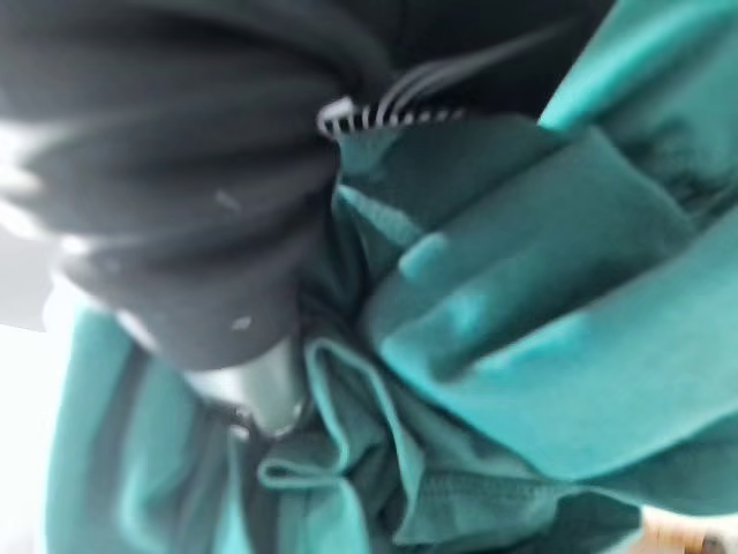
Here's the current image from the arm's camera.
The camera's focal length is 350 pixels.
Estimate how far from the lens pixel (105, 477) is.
Approximately 0.075 m
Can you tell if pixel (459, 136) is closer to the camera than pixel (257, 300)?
No
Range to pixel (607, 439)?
Approximately 0.075 m
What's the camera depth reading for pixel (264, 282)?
Approximately 0.067 m
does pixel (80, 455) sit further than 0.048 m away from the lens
Yes
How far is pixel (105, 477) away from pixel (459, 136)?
Approximately 0.118 m
